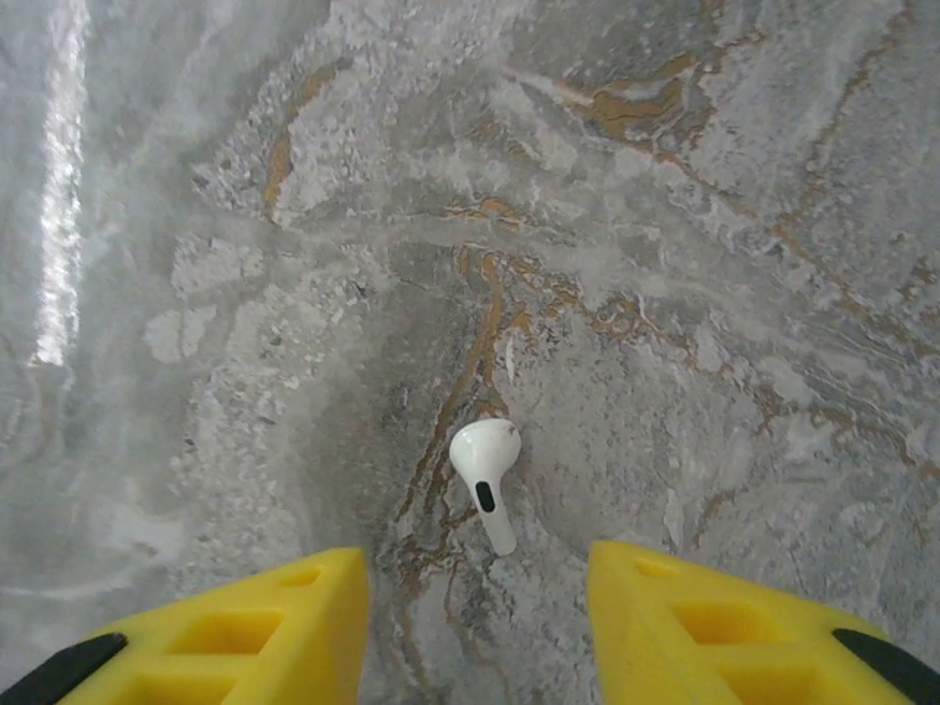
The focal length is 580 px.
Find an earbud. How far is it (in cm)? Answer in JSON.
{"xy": [485, 447], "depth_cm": 12.5}
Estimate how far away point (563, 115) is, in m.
0.134
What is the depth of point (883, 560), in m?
0.151
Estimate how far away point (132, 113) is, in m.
0.124
